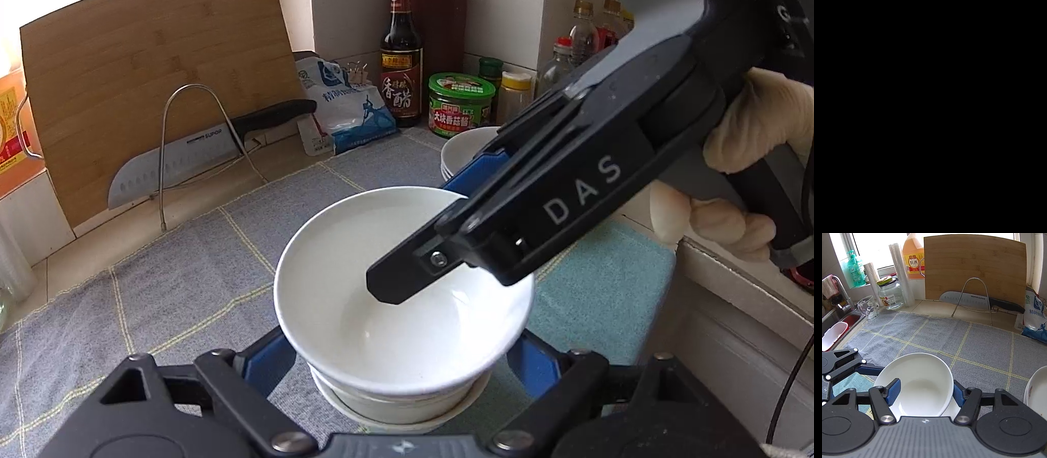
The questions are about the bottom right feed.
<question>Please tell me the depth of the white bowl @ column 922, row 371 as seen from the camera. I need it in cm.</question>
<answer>16.3</answer>
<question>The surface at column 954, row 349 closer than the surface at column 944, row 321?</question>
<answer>Yes.</answer>
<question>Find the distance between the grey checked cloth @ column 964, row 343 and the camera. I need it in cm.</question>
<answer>36.6</answer>
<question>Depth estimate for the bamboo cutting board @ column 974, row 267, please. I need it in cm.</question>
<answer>35.2</answer>
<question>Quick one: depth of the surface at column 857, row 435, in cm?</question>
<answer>3.7</answer>
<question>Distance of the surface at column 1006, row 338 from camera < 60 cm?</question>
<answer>Yes.</answer>
